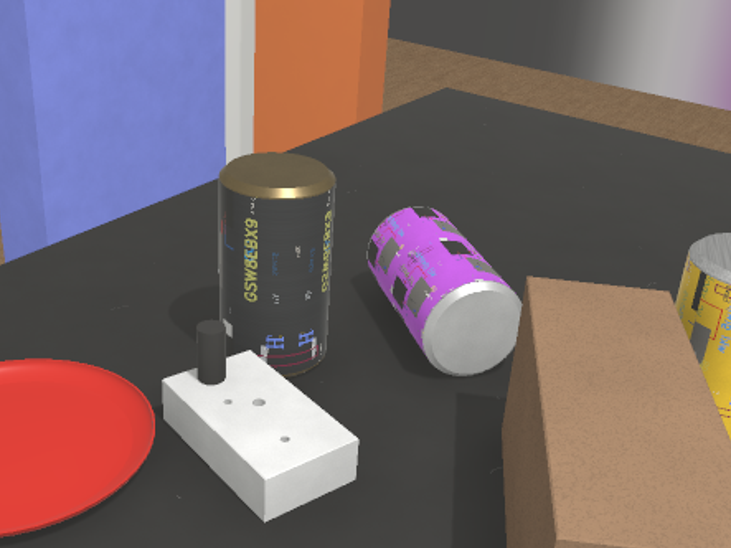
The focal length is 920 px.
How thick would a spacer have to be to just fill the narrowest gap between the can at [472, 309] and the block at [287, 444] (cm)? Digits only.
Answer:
8.8
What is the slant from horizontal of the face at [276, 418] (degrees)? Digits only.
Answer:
0
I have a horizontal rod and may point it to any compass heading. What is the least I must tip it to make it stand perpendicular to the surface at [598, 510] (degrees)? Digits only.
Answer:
90
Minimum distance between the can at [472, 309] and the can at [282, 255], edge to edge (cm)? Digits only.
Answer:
4.6
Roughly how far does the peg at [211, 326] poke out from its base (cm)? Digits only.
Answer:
3.2
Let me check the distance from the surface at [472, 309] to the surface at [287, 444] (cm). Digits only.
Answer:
14.8
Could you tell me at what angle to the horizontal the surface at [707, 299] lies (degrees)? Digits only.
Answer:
90
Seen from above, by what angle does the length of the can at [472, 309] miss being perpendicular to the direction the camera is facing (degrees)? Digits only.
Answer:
73
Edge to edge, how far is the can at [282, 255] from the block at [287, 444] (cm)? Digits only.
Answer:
0.8
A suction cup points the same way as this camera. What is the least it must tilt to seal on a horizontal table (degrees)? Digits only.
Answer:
63
